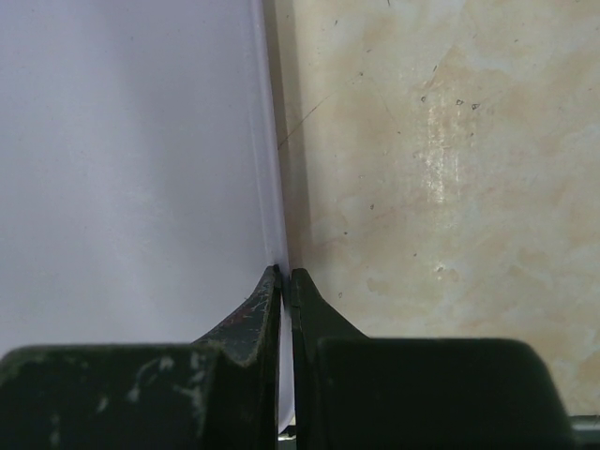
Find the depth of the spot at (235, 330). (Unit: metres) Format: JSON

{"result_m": 0.087}

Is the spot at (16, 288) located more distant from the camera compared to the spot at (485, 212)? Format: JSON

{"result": true}

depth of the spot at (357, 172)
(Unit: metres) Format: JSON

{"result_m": 0.138}

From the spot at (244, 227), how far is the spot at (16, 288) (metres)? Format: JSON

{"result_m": 0.111}

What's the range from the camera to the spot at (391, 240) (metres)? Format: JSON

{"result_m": 0.144}

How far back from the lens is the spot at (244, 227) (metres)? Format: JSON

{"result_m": 0.146}

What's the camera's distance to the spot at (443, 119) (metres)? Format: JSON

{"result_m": 0.130}

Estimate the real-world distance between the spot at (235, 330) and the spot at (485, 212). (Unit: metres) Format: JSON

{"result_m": 0.104}

